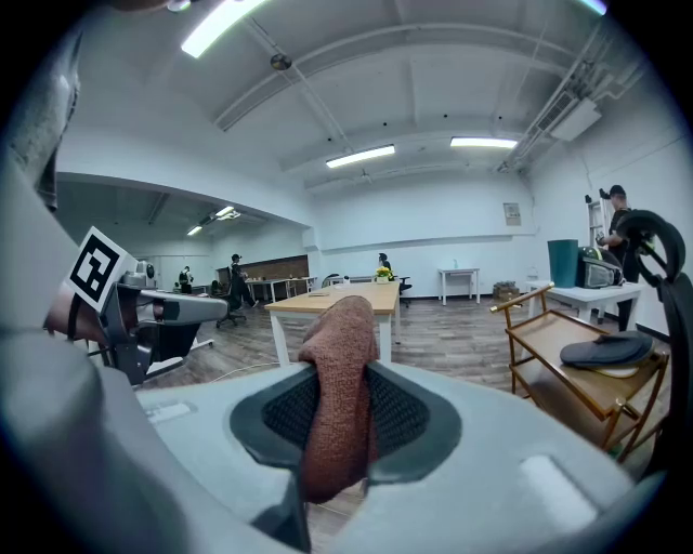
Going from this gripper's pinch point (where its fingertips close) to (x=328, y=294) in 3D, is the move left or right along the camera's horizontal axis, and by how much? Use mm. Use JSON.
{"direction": "left", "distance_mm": 151}

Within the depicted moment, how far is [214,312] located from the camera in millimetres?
159

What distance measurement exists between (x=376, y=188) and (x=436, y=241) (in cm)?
191.2

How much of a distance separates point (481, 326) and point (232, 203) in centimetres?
413.1

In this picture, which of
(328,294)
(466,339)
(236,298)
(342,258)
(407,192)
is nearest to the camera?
(328,294)

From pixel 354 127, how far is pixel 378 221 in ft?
6.740

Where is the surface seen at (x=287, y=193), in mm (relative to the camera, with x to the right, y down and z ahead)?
(-1343, -1887, 3197)

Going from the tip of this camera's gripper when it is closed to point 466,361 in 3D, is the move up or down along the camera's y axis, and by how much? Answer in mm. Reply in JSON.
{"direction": "down", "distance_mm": 713}

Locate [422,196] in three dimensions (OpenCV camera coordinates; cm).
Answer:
(168.9, -190.8, 332.2)

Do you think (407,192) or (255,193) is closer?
(255,193)

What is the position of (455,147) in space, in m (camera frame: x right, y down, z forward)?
(2.171, -2.701, 2.442)

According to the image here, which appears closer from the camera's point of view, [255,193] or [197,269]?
[255,193]

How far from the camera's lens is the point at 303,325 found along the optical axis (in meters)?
2.698

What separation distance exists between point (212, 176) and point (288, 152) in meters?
1.623

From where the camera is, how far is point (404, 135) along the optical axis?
2163mm

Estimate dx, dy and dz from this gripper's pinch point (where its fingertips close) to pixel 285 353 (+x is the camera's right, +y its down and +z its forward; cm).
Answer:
(-43.1, 45.5, 92.0)

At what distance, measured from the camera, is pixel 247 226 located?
5109 mm

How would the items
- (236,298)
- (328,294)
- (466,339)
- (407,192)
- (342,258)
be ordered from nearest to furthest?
1. (328,294)
2. (466,339)
3. (236,298)
4. (407,192)
5. (342,258)

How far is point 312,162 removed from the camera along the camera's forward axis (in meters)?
2.901

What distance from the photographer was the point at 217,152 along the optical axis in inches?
65.72

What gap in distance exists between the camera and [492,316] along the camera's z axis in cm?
210.0

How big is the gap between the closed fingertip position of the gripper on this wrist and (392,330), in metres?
2.310

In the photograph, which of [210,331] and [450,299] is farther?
[450,299]

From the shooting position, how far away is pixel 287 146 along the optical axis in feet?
8.215

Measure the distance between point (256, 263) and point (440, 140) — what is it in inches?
240.69

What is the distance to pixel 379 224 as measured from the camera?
3.736 m

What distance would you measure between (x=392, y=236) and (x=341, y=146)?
2195mm
